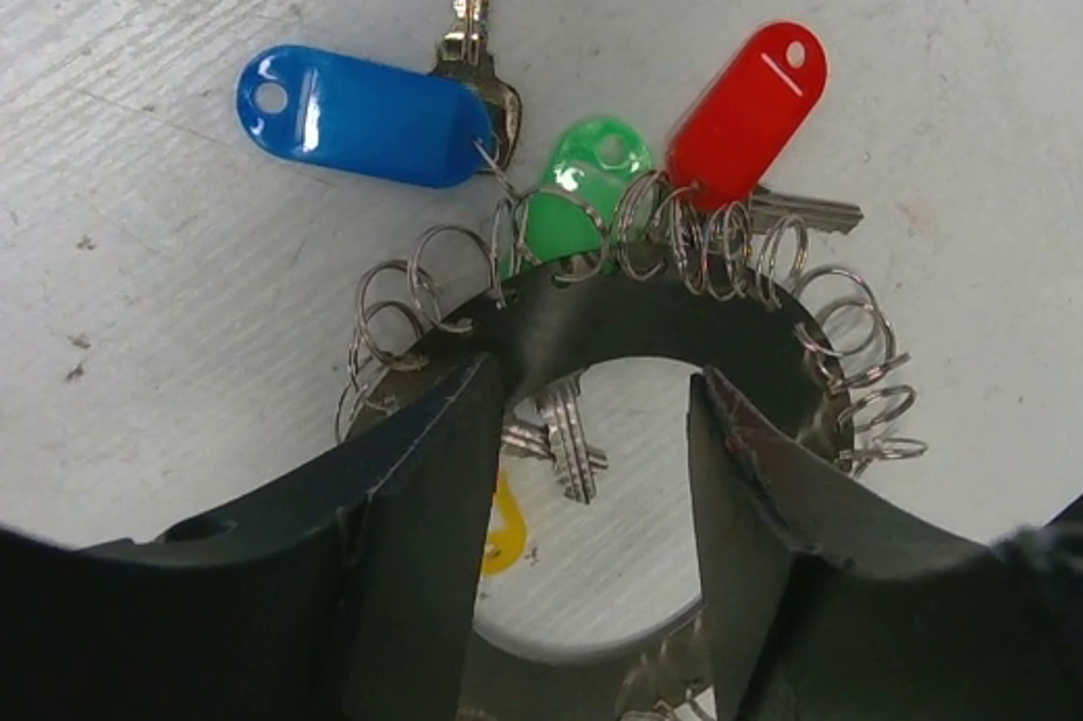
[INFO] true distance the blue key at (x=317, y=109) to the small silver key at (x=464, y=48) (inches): 1.2
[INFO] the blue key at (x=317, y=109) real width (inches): 0.8
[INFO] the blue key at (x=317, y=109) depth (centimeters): 15.5
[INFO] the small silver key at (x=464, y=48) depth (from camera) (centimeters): 16.5
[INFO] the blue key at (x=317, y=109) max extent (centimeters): 4.9
